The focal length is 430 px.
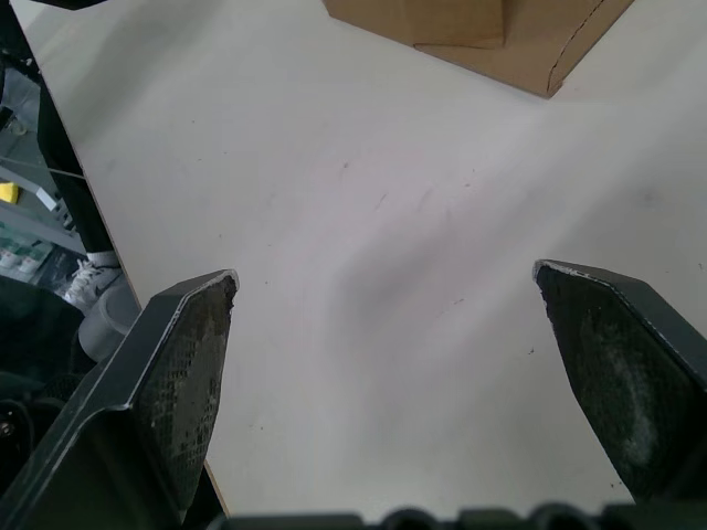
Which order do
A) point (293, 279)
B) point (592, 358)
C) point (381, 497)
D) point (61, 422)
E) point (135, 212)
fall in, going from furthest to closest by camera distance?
point (135, 212) > point (293, 279) > point (381, 497) > point (592, 358) > point (61, 422)

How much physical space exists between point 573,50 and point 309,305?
0.133m

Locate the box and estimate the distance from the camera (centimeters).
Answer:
(485, 32), 16.3 centimeters

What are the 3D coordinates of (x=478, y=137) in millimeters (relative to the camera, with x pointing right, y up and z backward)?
(47, 47, -161)

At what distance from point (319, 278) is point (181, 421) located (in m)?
0.106

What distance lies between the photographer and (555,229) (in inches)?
5.34

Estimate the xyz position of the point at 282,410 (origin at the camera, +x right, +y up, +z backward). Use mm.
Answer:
(-26, -53, -155)

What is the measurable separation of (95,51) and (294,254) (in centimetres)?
31.2

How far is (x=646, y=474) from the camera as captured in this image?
0.220 ft

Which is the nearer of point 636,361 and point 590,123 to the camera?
point 636,361

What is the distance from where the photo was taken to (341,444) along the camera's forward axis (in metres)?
0.140

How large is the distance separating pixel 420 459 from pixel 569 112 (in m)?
0.124

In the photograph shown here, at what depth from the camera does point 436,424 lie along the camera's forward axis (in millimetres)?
128

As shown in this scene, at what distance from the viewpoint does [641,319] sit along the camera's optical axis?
0.067 metres

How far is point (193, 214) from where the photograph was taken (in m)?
0.225

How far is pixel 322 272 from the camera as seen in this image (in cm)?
17.2

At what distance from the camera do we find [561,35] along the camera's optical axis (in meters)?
0.154

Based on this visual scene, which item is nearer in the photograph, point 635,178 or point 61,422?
point 61,422
